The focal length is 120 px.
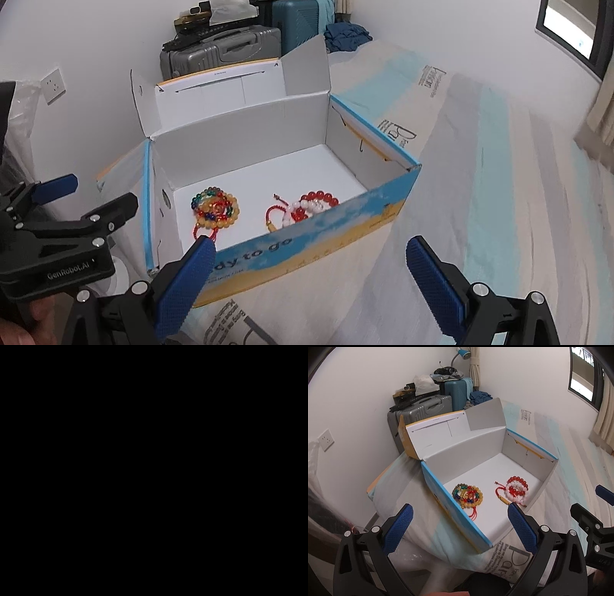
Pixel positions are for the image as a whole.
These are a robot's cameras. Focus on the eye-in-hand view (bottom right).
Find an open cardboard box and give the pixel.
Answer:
[453,506]

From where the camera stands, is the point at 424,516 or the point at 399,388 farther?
the point at 399,388

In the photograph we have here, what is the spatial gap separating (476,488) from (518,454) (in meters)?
0.22

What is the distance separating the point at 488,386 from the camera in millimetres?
998

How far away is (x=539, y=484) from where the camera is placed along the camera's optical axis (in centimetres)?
36.0

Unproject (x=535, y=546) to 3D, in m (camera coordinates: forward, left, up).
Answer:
(0.053, -0.049, -0.048)

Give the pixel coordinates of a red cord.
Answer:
(515, 489)

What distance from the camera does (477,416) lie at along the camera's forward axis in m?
0.51

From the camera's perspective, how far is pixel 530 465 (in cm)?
38.3

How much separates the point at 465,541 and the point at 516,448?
364mm

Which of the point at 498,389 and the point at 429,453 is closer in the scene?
the point at 429,453

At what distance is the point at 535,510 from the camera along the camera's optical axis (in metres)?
0.30

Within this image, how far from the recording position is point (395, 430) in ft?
2.20

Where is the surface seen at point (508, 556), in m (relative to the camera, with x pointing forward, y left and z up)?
(0.214, -0.118, -0.201)

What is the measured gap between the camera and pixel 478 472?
402 millimetres

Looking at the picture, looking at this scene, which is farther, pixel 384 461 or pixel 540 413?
pixel 540 413

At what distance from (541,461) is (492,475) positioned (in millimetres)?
188

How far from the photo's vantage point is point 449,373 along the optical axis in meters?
0.74

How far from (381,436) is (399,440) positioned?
0.471 ft
